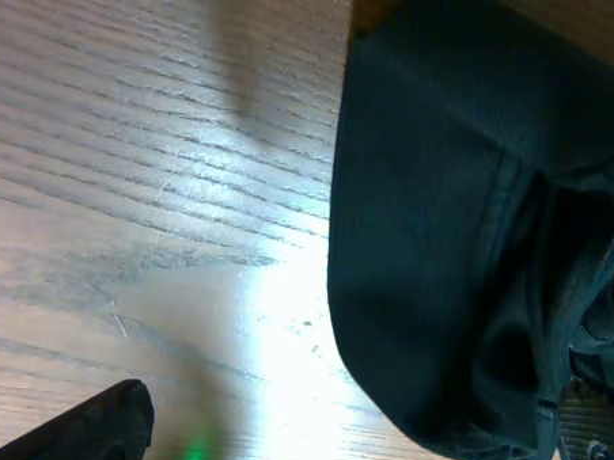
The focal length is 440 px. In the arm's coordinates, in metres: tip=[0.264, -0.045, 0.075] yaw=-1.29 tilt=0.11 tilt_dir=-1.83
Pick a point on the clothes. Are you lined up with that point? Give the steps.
Clothes: at (489, 244)
Where the gripper would land: (332, 221)
Error right in the picture ≈ 0.061 m
Error up in the picture ≈ -0.008 m
Picture right, in the arm's axes = (cos(yaw), sin(yaw)) = (cos(-1.29), sin(-1.29)) = (0.277, -0.961)
Picture up, in the arm's axes = (-sin(yaw), cos(yaw)) = (0.961, 0.277)
Move = error right * picture right + error up * picture up = 0.061 * (0.277, -0.961) + (-0.008) * (0.961, 0.277) = (0.009, -0.061) m
Goal = tip + move = (0.264, -0.045) + (0.009, -0.061) = (0.273, -0.106) m
Distance to move = sqrt(0.009^2 + (-0.061)^2) = 0.062 m
Lined up (within 0.02 m)? 0.062 >= 0.02, so no
